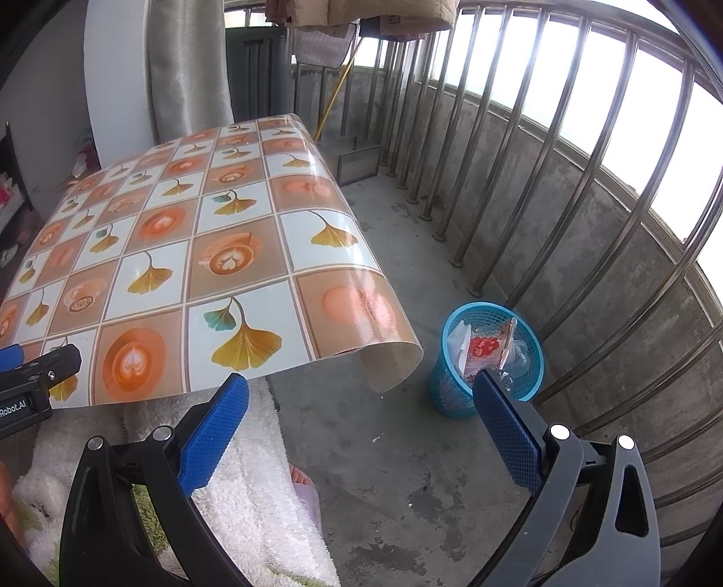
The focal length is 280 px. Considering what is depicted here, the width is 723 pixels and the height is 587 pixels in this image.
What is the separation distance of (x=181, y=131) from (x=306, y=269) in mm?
803

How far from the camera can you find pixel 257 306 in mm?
210

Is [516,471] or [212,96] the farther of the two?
[212,96]

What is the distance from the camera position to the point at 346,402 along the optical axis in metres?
0.654

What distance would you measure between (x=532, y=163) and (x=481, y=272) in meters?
0.443

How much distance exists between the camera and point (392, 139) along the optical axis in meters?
1.317

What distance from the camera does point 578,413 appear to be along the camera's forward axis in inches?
24.80

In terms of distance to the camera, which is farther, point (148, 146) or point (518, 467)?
point (148, 146)

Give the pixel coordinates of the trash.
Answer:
(486, 350)

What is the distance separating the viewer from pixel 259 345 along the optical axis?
0.188 meters

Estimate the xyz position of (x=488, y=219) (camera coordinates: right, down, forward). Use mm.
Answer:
(478, -298, 929)

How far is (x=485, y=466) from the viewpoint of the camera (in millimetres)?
549

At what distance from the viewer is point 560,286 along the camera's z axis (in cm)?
68.8

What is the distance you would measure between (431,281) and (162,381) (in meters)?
0.902

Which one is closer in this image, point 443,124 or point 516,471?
point 516,471

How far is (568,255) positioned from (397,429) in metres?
0.683

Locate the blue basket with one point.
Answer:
[456, 392]

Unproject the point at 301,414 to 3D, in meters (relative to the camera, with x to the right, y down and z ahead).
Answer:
(-0.141, 0.278, 0.622)

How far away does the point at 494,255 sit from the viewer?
2.993 ft

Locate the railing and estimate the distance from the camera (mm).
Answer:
(534, 181), 680 mm
